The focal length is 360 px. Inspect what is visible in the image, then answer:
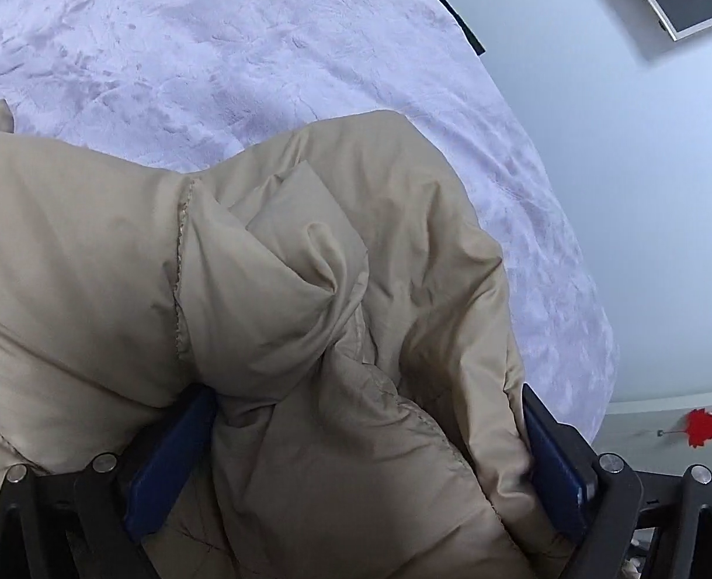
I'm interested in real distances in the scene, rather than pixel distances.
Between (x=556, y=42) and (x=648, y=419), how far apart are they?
1128 millimetres

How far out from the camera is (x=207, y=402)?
10.0 cm

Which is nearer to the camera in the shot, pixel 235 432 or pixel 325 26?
pixel 235 432

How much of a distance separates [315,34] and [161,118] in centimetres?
17.8

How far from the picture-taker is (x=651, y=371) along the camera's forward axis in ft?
2.910

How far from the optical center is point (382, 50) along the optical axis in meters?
0.319

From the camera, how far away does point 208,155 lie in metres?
0.210

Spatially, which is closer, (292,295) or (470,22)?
(292,295)

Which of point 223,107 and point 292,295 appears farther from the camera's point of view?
point 223,107

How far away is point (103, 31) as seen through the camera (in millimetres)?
184

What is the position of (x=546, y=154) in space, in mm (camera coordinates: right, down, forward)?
(559, -396, 902)

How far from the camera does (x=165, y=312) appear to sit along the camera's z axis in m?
0.091

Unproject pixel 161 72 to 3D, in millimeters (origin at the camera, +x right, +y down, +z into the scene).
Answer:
(-150, -165, 211)

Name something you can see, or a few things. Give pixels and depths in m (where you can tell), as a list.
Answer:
- beige puffer jacket (65, 265)
- white plush bed cover (181, 31): 0.222 m

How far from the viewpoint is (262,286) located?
87 millimetres

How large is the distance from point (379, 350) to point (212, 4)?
0.340m

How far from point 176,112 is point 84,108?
0.241 ft

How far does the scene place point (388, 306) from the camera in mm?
118
